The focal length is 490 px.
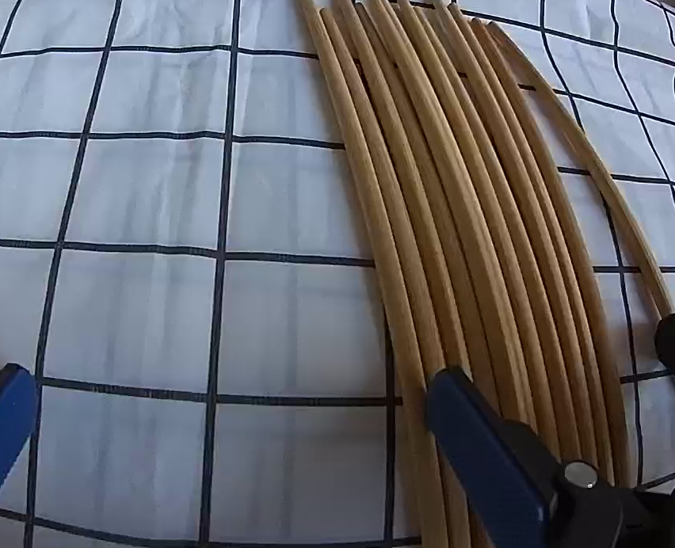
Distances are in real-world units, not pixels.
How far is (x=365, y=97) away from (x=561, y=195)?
0.077 meters

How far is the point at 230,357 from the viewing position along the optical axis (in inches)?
4.81

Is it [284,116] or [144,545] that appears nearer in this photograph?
[144,545]

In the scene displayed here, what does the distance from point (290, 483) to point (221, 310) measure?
1.93 inches

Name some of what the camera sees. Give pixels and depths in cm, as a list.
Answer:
- dark grid (114, 194): 13.0 cm

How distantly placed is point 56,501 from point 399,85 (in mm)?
167

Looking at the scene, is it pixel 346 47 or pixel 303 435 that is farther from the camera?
pixel 346 47

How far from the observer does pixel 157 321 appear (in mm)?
121

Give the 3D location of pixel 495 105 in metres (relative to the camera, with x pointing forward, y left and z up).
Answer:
(0.165, -0.060, 0.059)

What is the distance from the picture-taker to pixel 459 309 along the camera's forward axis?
13.8 centimetres

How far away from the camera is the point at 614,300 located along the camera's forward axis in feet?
0.506

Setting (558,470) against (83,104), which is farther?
(83,104)

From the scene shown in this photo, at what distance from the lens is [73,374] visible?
0.363ft

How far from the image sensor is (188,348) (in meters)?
0.120

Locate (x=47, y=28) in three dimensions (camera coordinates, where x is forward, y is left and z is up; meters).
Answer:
(0.144, 0.108, 0.095)

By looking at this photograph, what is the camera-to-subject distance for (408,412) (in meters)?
0.125

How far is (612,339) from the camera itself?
0.489 feet
